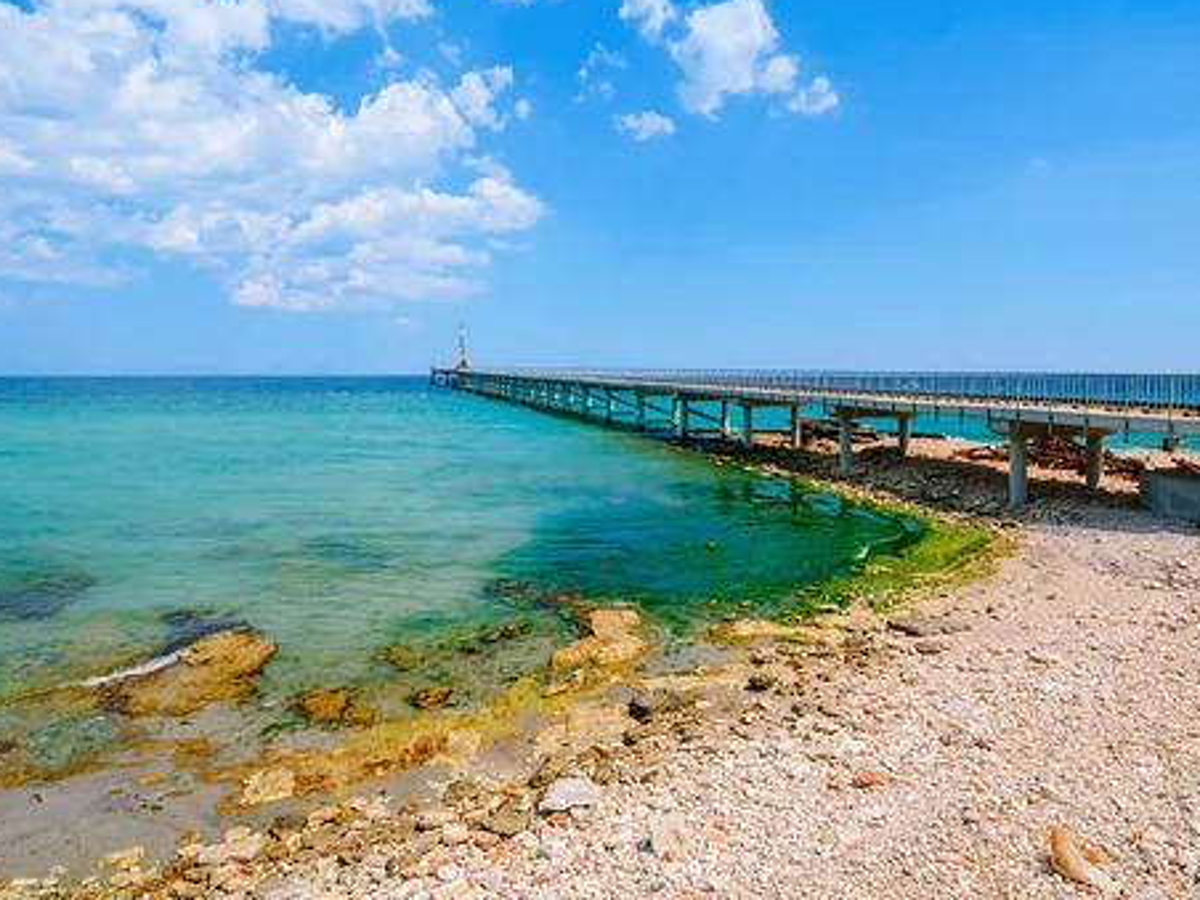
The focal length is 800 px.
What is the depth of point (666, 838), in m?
6.373
